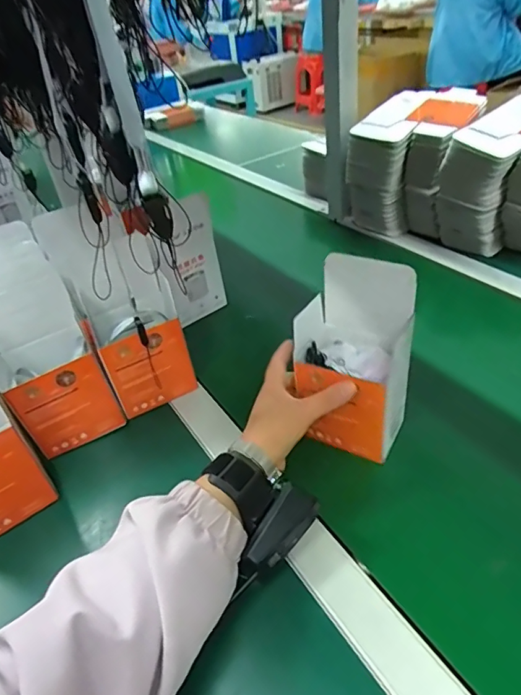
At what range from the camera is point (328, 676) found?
540mm

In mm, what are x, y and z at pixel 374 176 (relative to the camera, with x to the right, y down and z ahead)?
(187, -280, 779)

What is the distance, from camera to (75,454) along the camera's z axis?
503 mm

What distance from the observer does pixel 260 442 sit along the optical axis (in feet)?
1.326

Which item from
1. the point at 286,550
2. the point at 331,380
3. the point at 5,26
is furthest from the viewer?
the point at 331,380

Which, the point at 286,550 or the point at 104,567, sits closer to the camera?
the point at 104,567

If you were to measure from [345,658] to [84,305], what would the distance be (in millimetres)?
488

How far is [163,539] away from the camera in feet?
1.066

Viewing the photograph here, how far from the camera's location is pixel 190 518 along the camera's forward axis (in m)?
0.347

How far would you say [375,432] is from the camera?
0.434 metres

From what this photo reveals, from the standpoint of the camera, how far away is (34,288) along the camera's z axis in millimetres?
469

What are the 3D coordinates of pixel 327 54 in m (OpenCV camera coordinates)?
(0.099, -0.436, 0.711)

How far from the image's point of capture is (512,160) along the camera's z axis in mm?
637

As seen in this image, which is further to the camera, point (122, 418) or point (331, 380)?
point (122, 418)

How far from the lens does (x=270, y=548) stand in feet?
1.175

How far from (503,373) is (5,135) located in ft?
2.709

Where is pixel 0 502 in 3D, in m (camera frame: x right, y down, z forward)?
(-0.227, 0.135, 0.416)

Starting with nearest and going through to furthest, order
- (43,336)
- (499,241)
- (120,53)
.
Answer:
(120,53) → (43,336) → (499,241)

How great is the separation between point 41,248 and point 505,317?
28.73 inches

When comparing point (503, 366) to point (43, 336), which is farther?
point (503, 366)

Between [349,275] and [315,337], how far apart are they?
6.7cm

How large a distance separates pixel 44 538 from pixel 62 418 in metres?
0.113

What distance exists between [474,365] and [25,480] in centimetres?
74.3
